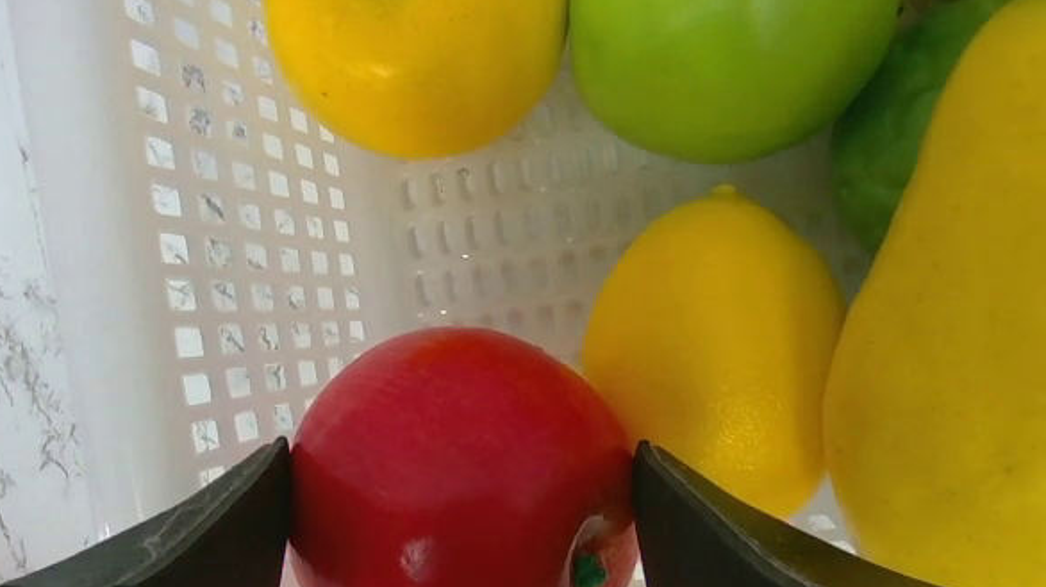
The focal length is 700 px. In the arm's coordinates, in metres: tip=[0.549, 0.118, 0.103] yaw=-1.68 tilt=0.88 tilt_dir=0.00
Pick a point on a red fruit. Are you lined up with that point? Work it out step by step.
Red fruit: pixel (464, 466)
Where the gripper would land, going straight down: (462, 463)
Offset right in the image ≈ 0.004 m
Offset up in the image ≈ 0.003 m
Image right, in the arm's axes = (cos(yaw), sin(yaw)) = (cos(-1.68), sin(-1.68)) = (-0.109, -0.994)
Image up, in the arm's axes = (-sin(yaw), cos(yaw)) = (0.994, -0.109)
Move = offset right · image right + offset up · image up = 0.004 · (-0.109, -0.994) + 0.003 · (0.994, -0.109) = (0.003, -0.004) m
New position = tip + move = (0.549, 0.118) + (0.003, -0.004) = (0.552, 0.114) m
Distance to move = √(0.003² + (-0.004)²) = 0.005 m
Lined up (within 0.02 m)? 0.005 < 0.02, so yes
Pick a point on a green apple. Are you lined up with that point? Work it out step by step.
Green apple: pixel (722, 47)
Where the gripper would land, going straight down: (462, 463)
Offset right in the image ≈ 0.056 m
Offset up in the image ≈ 0.091 m
Image right, in the arm's axes = (cos(yaw), sin(yaw)) = (cos(-1.68), sin(-1.68)) = (-0.109, -0.994)
Image up, in the arm's axes = (-sin(yaw), cos(yaw)) = (0.994, -0.109)
Move = offset right · image right + offset up · image up = 0.056 · (-0.109, -0.994) + 0.091 · (0.994, -0.109) = (0.084, -0.066) m
New position = tip + move = (0.549, 0.118) + (0.084, -0.066) = (0.633, 0.052) m
Distance to move = √(0.084² + (-0.066)²) = 0.107 m
Lined up (within 0.02 m)? 0.107 ≥ 0.02, so no
